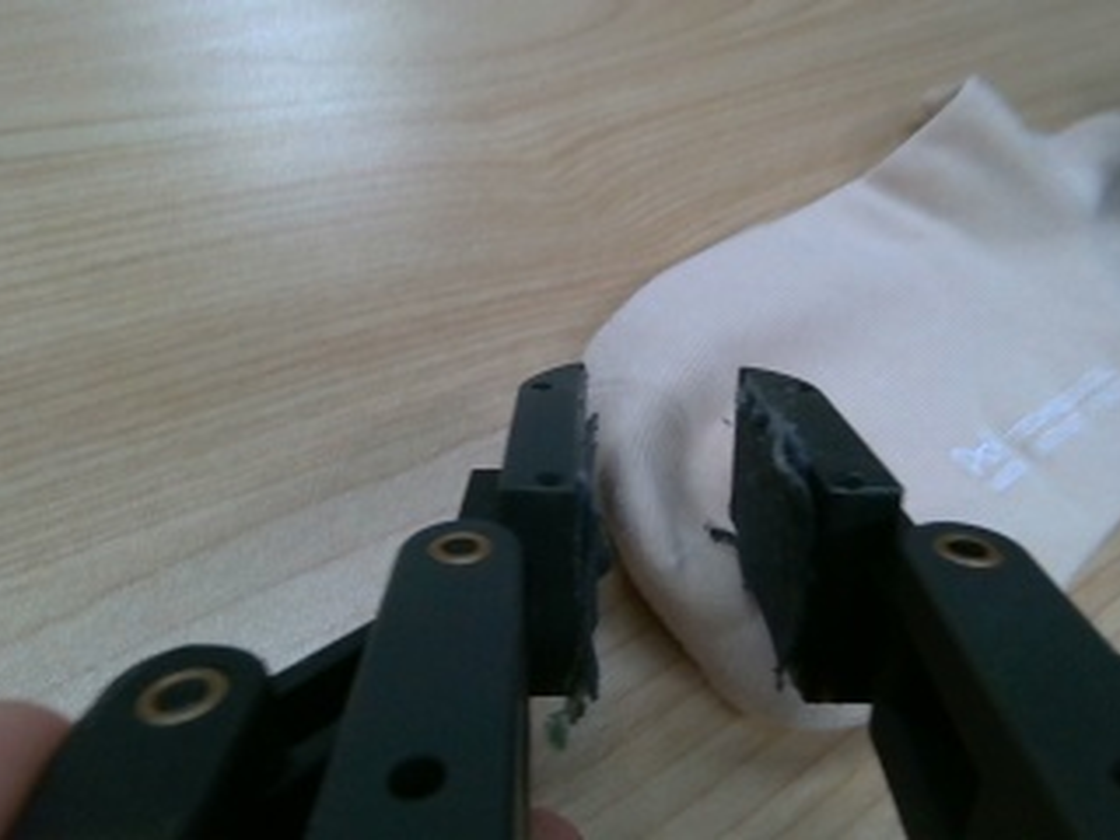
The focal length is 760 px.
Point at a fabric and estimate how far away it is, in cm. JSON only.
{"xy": [1027, 323], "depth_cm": 15.1}
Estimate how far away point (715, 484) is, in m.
0.105
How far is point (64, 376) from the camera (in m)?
0.108
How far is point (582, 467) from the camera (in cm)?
8.2
